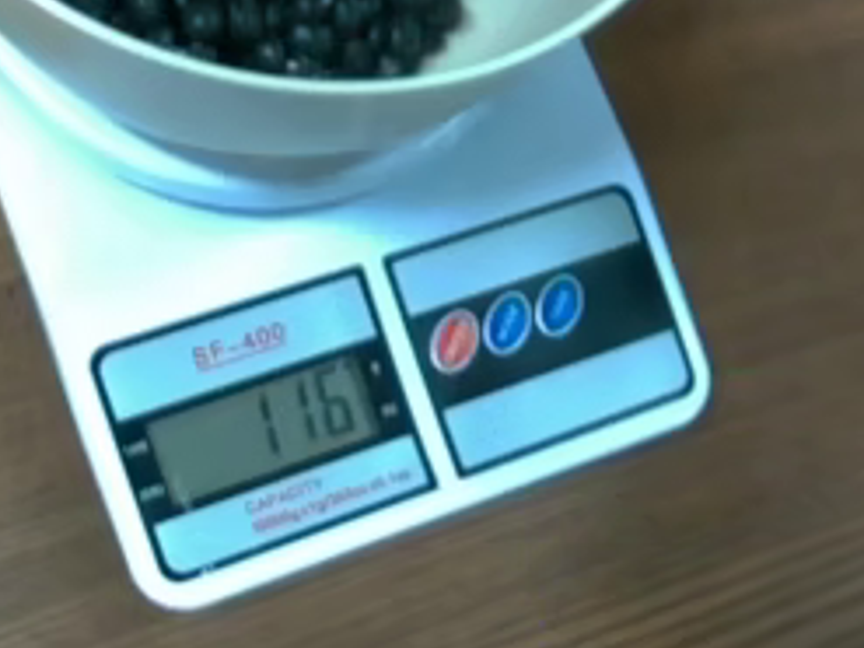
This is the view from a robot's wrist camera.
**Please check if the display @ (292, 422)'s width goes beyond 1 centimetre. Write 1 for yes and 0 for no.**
1

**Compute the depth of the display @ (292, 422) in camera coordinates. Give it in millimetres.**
262 millimetres.

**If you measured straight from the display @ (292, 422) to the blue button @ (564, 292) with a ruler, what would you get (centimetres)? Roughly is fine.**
8 centimetres.

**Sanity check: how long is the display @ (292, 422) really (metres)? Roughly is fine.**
0.05 metres.

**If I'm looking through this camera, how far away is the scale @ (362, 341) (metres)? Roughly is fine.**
0.27 metres.

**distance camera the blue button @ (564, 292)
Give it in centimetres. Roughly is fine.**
28 centimetres.

